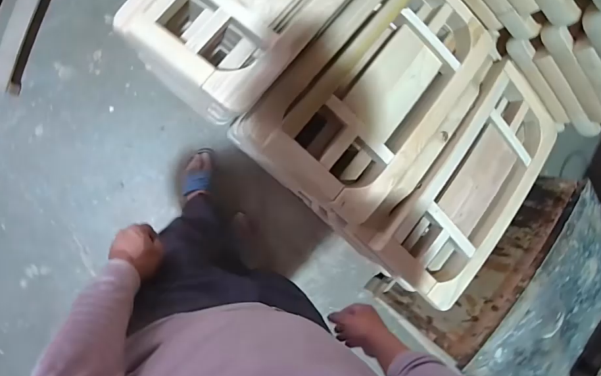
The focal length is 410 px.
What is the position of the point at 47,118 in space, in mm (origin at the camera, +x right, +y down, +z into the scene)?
(-785, -238, 1084)

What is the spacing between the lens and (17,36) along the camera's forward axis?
0.93 metres

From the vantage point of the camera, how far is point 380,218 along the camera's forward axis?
82.7 centimetres

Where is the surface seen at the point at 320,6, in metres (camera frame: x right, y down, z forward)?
(0.041, -0.284, 0.592)

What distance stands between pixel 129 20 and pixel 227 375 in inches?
21.74

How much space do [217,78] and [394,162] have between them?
0.35 m

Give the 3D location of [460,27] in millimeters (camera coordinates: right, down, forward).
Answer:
(370, -357, 806)

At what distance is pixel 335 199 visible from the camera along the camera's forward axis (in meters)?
0.72

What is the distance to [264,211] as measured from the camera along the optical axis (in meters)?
1.22

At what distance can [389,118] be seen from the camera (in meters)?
0.76

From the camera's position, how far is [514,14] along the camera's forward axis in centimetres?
68.1

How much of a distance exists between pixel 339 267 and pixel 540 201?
689 millimetres

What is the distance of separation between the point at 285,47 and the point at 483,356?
770mm

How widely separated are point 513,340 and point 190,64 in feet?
2.95

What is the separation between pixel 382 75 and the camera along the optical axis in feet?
2.44

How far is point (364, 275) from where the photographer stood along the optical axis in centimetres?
138.6

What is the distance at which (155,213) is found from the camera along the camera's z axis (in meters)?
1.18
